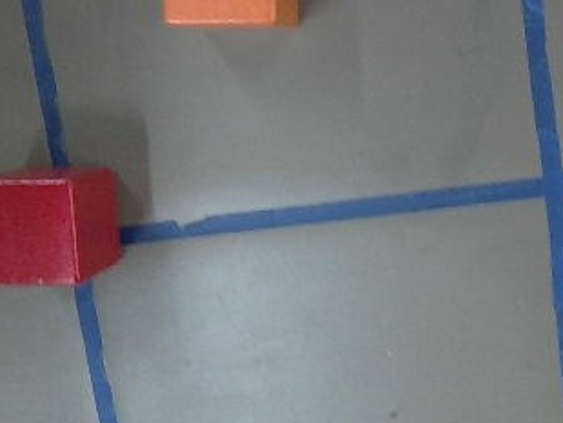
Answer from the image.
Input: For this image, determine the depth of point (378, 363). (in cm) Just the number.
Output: 43.1
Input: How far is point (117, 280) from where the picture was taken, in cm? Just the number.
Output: 45.5
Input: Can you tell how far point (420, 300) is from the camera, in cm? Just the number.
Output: 42.1
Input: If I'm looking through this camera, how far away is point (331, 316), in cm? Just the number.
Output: 43.3
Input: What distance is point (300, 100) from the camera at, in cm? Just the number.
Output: 41.7
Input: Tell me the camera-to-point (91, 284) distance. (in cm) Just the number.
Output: 45.9
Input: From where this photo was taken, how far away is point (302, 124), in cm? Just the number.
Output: 41.9
